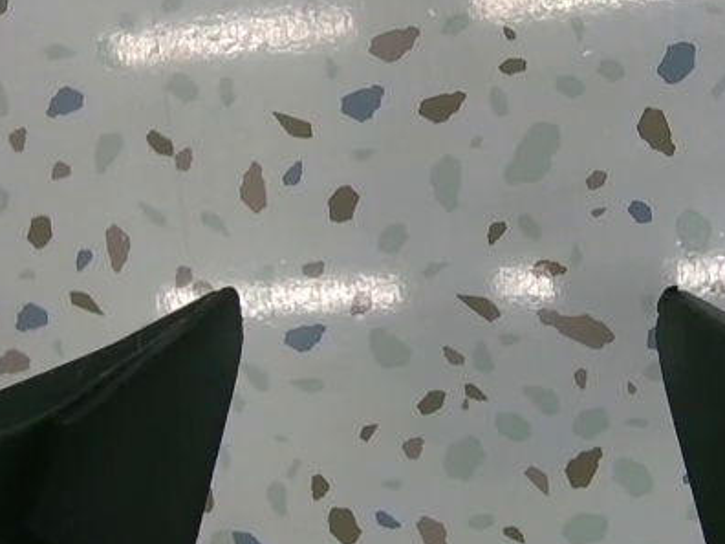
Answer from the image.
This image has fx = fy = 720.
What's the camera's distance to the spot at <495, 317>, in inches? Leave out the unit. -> 11.4
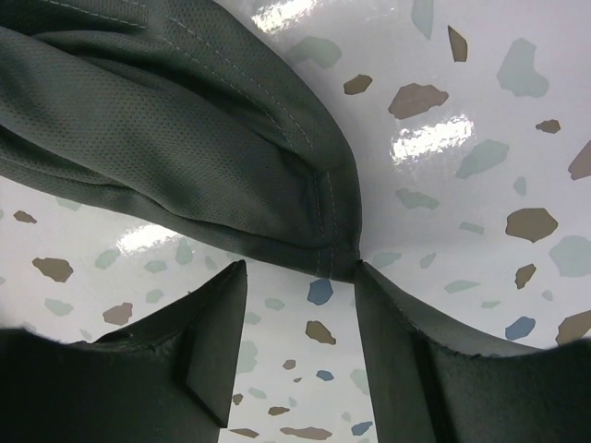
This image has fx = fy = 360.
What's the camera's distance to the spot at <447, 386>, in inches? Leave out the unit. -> 2.2
